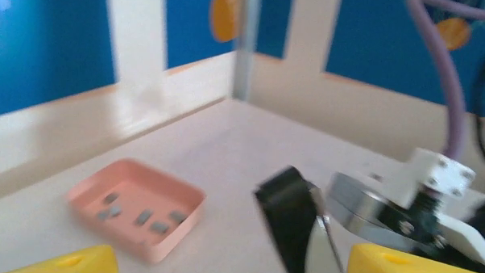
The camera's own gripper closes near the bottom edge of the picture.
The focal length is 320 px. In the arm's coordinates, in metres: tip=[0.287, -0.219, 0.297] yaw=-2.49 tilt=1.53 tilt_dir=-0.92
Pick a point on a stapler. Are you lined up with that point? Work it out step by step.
Stapler: pixel (292, 232)
Spot straight below the gripper: below the image
Gap right in the image ≈ 0.031 m
Gap up in the image ≈ 0.047 m
Image right, in the arm's axes = (cos(yaw), sin(yaw)) = (cos(-2.49), sin(-2.49)) = (-0.795, -0.606)
Image up, in the arm's axes = (-sin(yaw), cos(yaw)) = (0.606, -0.795)
Move = gap right * image right + gap up * image up = 0.031 * (-0.795, -0.606) + 0.047 * (0.606, -0.795) = (0.004, -0.056) m
Goal = tip + move = (0.287, -0.219) + (0.004, -0.056) = (0.291, -0.275) m
Length of the move = sqrt(0.004^2 + (-0.056)^2) = 0.056 m
Lined up (within 0.02 m)? 0.056 >= 0.02, so no
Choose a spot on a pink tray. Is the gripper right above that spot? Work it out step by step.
Pink tray: pixel (171, 244)
Spot straight below the gripper: below the image
Gap right in the image ≈ -0.068 m
Gap up in the image ≈ 0.249 m
Image right, in the arm's axes = (cos(yaw), sin(yaw)) = (cos(-2.49), sin(-2.49)) = (-0.795, -0.606)
Image up, in the arm's axes = (-sin(yaw), cos(yaw)) = (0.606, -0.795)
Move = gap right * image right + gap up * image up = -0.068 * (-0.795, -0.606) + 0.249 * (0.606, -0.795) = (0.205, -0.157) m
Goal = tip + move = (0.287, -0.219) + (0.205, -0.157) = (0.492, -0.376) m
Length of the move = sqrt(0.205^2 + (-0.157)^2) = 0.258 m
Lined up (within 0.02 m)? 0.258 >= 0.02, so no
